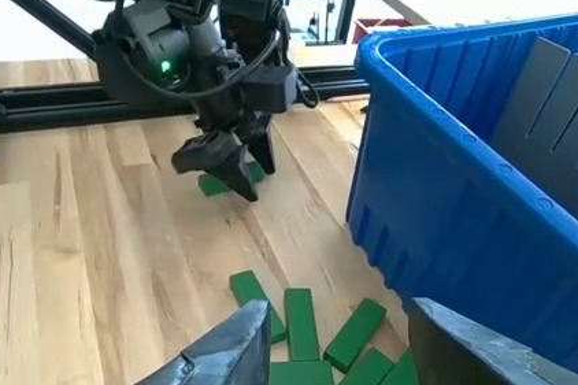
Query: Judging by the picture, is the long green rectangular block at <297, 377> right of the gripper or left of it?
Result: left
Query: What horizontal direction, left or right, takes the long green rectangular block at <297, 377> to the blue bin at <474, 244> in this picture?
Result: right
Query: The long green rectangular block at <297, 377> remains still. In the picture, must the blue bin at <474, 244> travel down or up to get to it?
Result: down
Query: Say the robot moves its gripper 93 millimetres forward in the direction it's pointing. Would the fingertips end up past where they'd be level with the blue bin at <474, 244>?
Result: no
